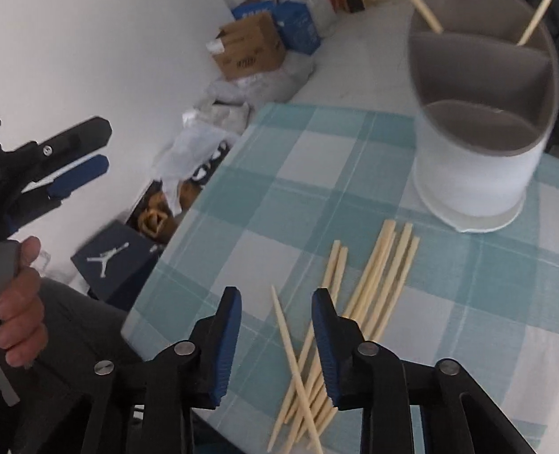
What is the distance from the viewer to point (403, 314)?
19.3 centimetres

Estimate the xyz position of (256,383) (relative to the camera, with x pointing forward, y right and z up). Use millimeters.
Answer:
(207, -20, -134)

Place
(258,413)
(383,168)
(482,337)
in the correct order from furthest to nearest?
(383,168), (258,413), (482,337)

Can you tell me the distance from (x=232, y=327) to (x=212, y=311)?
17.6 centimetres

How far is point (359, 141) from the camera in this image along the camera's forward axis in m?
0.292

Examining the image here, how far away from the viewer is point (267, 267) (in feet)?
0.853

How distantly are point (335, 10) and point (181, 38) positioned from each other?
1.113m

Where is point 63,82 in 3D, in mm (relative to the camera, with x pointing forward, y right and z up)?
(618, -734, 489)

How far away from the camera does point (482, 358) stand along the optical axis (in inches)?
5.83

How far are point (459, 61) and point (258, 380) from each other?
29.2 cm

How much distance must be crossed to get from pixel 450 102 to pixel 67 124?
41.24 inches

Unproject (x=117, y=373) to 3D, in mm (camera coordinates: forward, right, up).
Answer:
(64, -49, -44)

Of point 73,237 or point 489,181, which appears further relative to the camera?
point 73,237

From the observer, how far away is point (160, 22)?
800mm

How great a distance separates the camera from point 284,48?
3.451 feet

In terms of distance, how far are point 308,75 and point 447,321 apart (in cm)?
118.8

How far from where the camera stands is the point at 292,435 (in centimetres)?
17.2

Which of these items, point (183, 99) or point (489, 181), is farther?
point (183, 99)

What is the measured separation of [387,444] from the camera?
4.1 cm

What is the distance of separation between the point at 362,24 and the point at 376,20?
10.5cm

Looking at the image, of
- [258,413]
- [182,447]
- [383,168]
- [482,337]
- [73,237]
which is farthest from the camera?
[73,237]

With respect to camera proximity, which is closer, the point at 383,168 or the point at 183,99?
the point at 383,168

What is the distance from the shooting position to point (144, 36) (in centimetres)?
78.0
